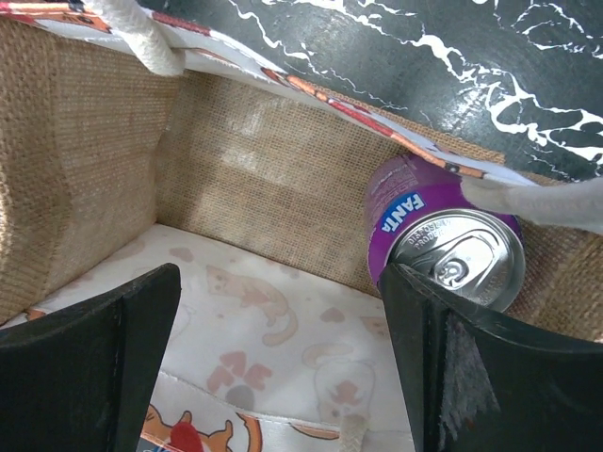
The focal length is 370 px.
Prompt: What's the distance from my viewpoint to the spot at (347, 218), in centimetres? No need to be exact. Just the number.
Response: 26

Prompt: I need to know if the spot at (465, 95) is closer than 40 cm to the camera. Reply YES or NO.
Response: YES.

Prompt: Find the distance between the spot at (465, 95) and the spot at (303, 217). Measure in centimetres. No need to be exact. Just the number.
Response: 13

